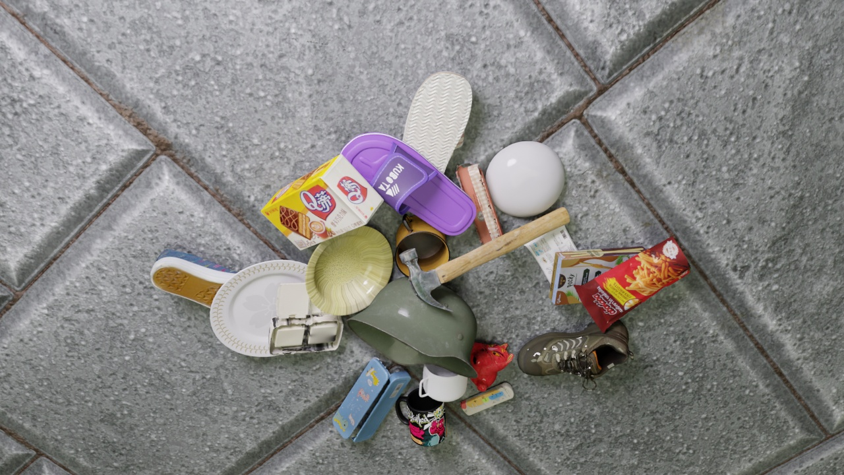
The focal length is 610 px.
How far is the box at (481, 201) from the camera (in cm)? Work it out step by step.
Edge pixels: (466, 163), (494, 238)
Real size across the view ≈ 15.0 cm
Size in the image = sqrt((494 - 466)^2 + (238 - 163)^2) = 80 px
Distance = focal length * real size / size in the image = 610 * 15.0 / 80 = 114.4 cm
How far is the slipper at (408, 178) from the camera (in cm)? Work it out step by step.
Edge pixels: (354, 137), (464, 231)
Real size across the view ≈ 25.1 cm
Size in the image = sqrt((464 - 354)^2 + (231 - 137)^2) = 145 px
Distance = focal length * real size / size in the image = 610 * 25.1 / 145 = 105.6 cm
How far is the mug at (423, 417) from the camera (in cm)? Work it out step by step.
Edge pixels: (418, 388), (418, 444)
Real size across the view ≈ 12.3 cm
Size in the image = 444 - 388 = 56 px
Distance = focal length * real size / size in the image = 610 * 12.3 / 56 = 134.0 cm
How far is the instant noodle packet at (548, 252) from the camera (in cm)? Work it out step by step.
Edge pixels: (525, 244), (550, 282)
Real size across the view ≈ 8.9 cm
Size in the image = sqrt((550 - 525)^2 + (282 - 244)^2) = 45 px
Distance = focal length * real size / size in the image = 610 * 8.9 / 45 = 120.6 cm
